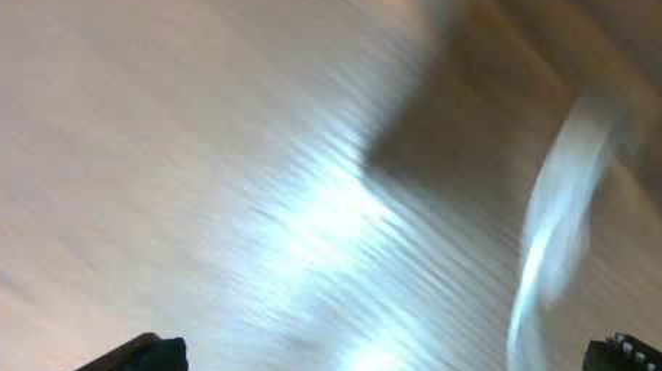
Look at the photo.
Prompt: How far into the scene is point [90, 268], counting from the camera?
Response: 19.9 centimeters

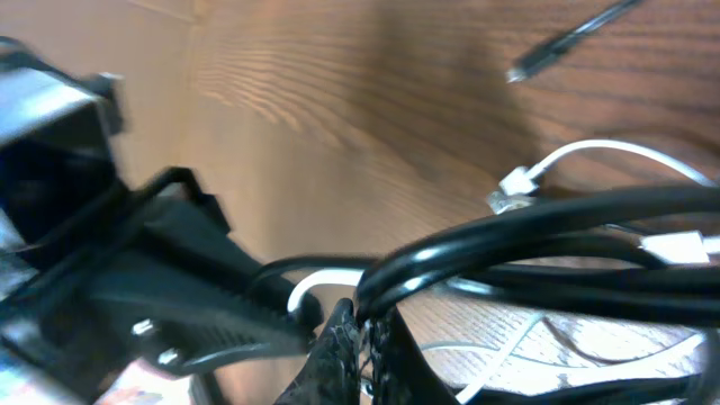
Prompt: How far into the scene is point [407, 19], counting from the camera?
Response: 25.9 centimeters

